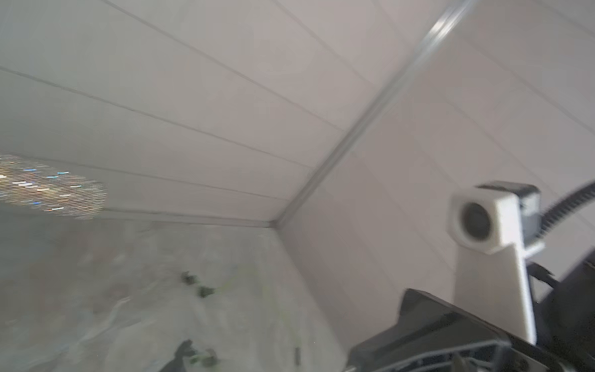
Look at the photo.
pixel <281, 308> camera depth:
727 mm
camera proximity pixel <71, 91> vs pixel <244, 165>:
Pixel <71, 91>
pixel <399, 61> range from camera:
778 mm
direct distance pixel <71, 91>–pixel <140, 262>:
266 mm
